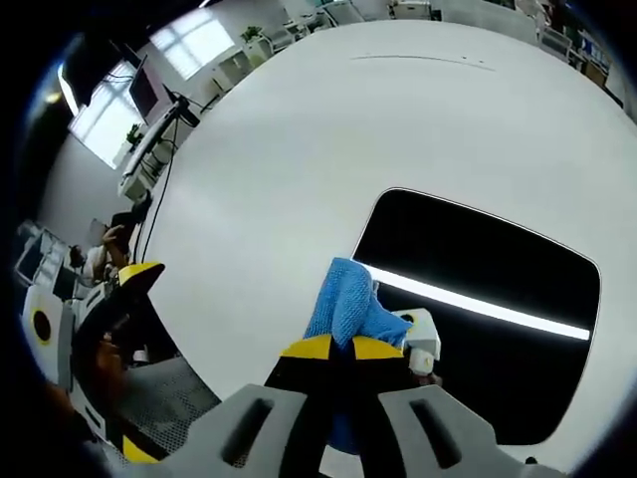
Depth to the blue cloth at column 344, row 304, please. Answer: 11.3cm, roughly.
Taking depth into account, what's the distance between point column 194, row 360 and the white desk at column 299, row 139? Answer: Somewhere around 29.8cm.
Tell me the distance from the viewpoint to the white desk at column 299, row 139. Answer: 24.5cm from the camera.
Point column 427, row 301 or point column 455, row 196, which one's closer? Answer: point column 427, row 301
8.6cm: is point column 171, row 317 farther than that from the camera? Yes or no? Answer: yes
